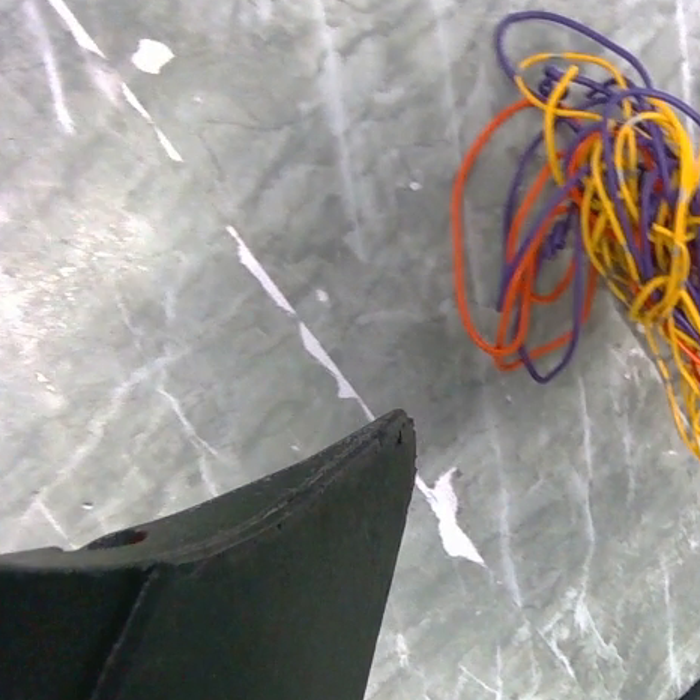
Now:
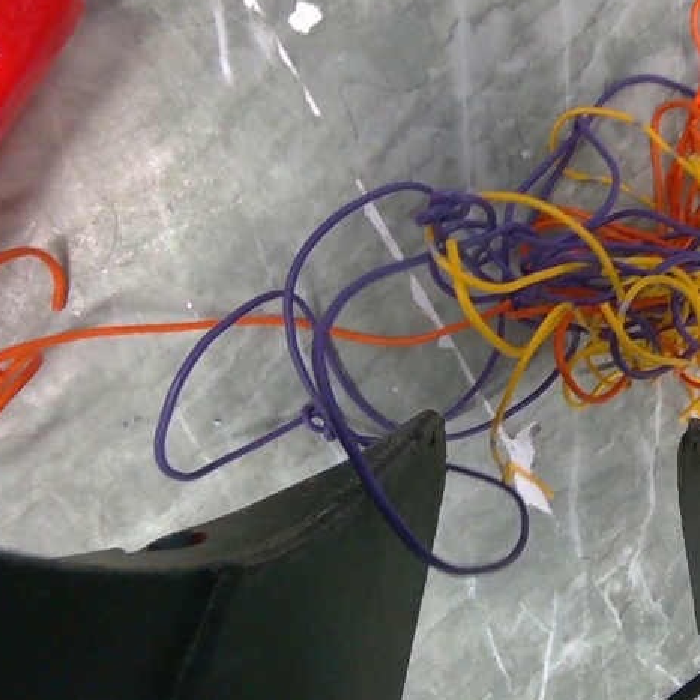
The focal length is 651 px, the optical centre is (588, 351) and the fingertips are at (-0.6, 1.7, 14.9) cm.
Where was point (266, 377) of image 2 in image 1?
[143, 449]
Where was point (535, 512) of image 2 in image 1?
[465, 564]
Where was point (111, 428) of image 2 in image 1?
out of view
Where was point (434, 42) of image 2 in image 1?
[302, 76]
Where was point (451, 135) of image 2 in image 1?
[331, 172]
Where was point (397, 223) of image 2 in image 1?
[278, 268]
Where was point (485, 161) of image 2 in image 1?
[372, 196]
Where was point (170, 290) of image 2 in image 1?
[16, 364]
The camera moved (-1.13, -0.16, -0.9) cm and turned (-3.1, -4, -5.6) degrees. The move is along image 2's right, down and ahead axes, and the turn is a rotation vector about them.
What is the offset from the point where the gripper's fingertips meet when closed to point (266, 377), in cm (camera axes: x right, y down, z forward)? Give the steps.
Match in image 1: (143, 449)
Lens distortion: small
Corrected for the turn = (143, 449) rotated by (3.1, 4, 5.6) degrees = (203, 370)
Disparity in x = 203 - 266 = -63 px
Pixels from centre = 203 - 588 = -385 px
Depth = (focal length · move right - pixels from centre · move ahead) / disparity = (651 · (-1.13) - (-385) · (-0.9)) / (-63) = (-735.63 - 346.5) / (-63) = -1082.13 / (-63) = 17.2 cm
Right of the camera = (x - centre x) · depth / focal length = (266 - 588) · 17.2 / 651 = -8.5 cm
Down from the camera = (y - centre y) · depth / focal length = (377 - 351) · 17.2 / 651 = 0.7 cm
Offset = (right, down, depth) - fingertips = (-8.5, 0.7, 17.2) - (-0.6, 1.7, 14.9) = (-7.9, -1.0, 2.3) cm
If I closed now, would that point be between the fingertips? no
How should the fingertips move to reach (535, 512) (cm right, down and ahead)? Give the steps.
Match in image 1: (465, 564)
Lens distortion: small
Corrected for the turn = (465, 564) rotated by (3.1, 4, 5.6) degrees = (495, 513)
Disparity in x = 495 - 535 = -40 px
Pixels from centre = 495 - 588 = -93 px
Depth = (focal length · move right - pixels from centre · move ahead) / disparity = (651 · (-1.13) - (-93) · (-0.9)) / (-40) = (-735.63 - 83.7) / (-40) = -819.33 / (-40) = 20.5 cm
Right of the camera = (x - centre x) · depth / focal length = (535 - 588) · 20.5 / 651 = -1.7 cm
Down from the camera = (y - centre y) · depth / focal length = (512 - 351) · 20.5 / 651 = 5.1 cm
Offset = (right, down, depth) - fingertips = (-1.7, 5.1, 20.5) - (-0.6, 1.7, 14.9) = (-1.1, 3.4, 5.6) cm
If I closed now, would that point be between the fingertips? no
